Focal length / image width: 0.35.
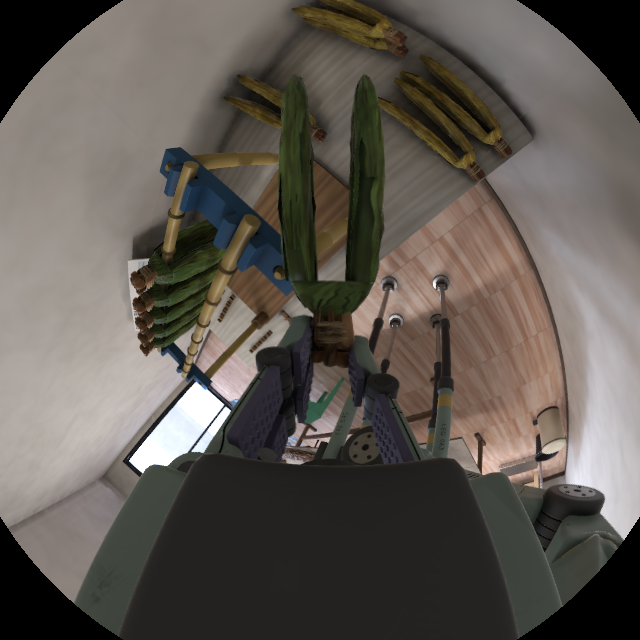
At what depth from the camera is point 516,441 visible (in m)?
1.53

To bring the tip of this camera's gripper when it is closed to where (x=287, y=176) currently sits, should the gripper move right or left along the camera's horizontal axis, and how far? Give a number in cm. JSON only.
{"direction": "left", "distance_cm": 2.4}

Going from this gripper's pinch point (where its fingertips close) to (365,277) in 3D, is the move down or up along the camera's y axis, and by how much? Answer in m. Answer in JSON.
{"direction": "up", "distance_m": 0.047}

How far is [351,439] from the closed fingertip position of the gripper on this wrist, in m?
0.34

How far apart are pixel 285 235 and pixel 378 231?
0.163 feet

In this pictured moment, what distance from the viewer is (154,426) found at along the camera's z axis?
2617 millimetres

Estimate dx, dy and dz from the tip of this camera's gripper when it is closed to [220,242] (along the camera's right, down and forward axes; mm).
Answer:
(-95, -94, 52)

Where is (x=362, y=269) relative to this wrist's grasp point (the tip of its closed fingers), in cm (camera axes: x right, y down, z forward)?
(1.7, -5.2, -1.2)

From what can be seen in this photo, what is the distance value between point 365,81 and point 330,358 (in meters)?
0.20

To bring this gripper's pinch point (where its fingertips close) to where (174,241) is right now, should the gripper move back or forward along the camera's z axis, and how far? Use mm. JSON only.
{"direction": "forward", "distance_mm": 93}

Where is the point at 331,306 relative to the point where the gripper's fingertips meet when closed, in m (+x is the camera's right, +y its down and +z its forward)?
(0.001, -0.032, -0.004)

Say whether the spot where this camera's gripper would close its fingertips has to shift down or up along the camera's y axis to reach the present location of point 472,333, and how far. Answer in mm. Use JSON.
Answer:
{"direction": "down", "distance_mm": 61}

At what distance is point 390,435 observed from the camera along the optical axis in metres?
0.07

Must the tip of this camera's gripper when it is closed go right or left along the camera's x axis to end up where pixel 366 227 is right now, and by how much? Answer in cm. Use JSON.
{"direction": "right", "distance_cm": 1.9}

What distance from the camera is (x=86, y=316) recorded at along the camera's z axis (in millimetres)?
408

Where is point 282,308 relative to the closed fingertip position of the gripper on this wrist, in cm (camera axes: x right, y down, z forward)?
(-11.7, -5.8, 53.4)

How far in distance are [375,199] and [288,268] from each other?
6.1 centimetres

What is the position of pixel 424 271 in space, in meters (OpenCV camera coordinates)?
(0.575, -0.267, 1.135)

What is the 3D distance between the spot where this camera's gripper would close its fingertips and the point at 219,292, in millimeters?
164

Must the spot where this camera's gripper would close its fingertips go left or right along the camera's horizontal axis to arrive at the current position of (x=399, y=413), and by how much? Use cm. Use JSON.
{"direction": "right", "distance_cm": 2.4}
